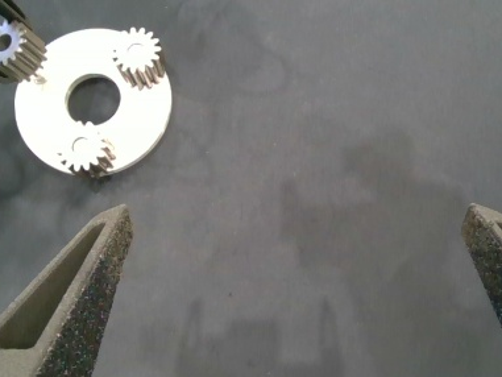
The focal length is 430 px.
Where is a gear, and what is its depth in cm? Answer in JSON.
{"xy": [139, 59], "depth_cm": 36.6}
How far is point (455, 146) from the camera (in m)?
0.377
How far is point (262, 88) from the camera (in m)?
0.386
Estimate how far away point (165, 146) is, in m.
0.378
